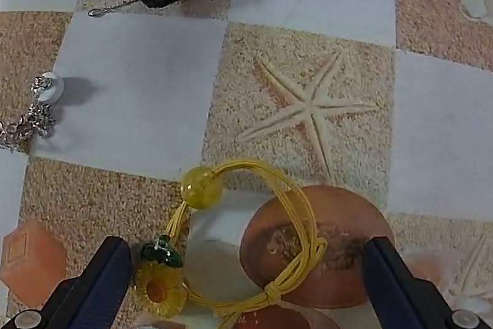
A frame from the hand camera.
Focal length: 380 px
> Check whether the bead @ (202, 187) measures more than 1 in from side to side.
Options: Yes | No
No
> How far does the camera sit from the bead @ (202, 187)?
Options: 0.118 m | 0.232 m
0.118 m
